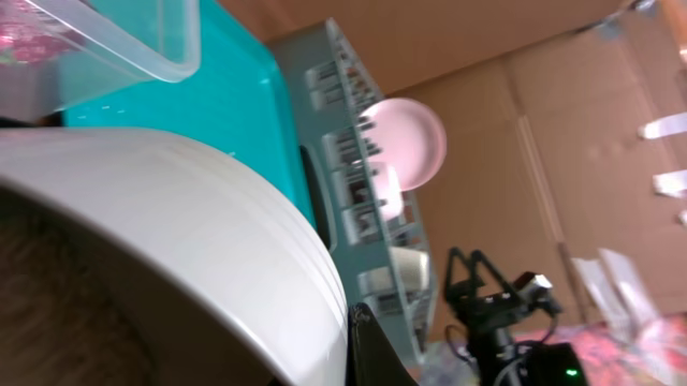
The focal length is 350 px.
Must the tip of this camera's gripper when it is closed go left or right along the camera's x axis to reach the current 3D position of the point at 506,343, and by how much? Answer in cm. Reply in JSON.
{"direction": "right", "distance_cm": 21.6}

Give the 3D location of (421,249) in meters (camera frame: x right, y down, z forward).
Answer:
(0.194, 0.140, 0.888)

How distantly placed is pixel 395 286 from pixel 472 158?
697 millimetres

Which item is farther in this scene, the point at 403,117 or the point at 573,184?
the point at 573,184

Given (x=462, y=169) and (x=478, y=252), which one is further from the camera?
(x=462, y=169)

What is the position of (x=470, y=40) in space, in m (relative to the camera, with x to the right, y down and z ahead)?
(0.326, -0.401, 0.900)

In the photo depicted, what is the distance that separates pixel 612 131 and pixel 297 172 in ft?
2.969

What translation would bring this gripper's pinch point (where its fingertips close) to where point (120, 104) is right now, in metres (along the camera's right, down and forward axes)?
(-0.146, -0.093, 0.131)

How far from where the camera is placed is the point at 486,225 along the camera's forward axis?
1.000 metres

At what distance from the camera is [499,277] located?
1.461 ft

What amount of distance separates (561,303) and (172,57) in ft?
3.525

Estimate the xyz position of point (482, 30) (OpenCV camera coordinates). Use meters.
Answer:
(0.345, -0.412, 0.869)

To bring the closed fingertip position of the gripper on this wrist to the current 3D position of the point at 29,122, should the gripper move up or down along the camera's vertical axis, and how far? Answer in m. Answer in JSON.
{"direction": "up", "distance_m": 0.064}

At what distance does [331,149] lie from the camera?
479 mm

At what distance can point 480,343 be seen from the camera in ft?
1.531

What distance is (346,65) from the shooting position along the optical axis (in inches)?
24.80

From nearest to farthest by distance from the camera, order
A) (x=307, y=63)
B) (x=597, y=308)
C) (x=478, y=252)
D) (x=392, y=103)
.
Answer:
(x=478, y=252) < (x=307, y=63) < (x=392, y=103) < (x=597, y=308)

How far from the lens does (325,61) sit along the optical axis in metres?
0.483

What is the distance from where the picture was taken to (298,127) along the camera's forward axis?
48.8 centimetres

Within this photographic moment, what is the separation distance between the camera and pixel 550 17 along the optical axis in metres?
0.875

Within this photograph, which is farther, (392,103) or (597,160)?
(597,160)

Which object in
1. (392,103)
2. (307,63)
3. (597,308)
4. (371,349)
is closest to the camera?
(371,349)

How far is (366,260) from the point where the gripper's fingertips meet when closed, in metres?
0.368

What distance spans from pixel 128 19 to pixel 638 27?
1216 mm

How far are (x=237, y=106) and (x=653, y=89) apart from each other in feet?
3.498

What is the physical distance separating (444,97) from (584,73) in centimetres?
37.3

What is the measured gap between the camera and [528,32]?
92.0 centimetres
